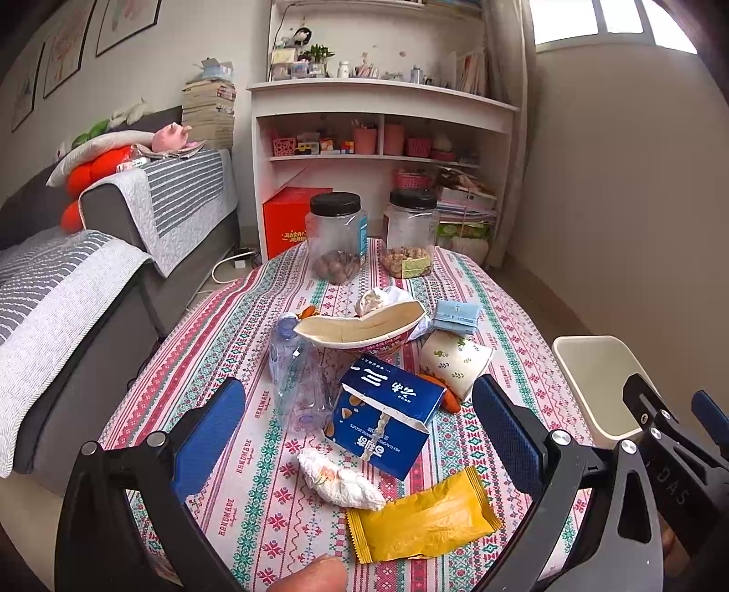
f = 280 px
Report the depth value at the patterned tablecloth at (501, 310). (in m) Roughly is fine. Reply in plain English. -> Approximately 0.47 m.
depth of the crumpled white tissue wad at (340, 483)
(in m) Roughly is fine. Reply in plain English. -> 0.20 m, roughly.
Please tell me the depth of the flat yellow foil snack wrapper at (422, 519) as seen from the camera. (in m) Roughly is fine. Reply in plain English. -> Roughly 0.18 m from the viewpoint.
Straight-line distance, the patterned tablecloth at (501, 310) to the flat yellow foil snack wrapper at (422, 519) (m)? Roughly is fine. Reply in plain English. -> Straight line: 0.39 m.
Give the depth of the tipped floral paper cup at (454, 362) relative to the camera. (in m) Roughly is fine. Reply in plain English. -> 0.30 m from the camera.
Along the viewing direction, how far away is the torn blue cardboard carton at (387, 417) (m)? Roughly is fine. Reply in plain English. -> 0.24 m, roughly.
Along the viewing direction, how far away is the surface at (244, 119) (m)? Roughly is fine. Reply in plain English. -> 1.04 m.
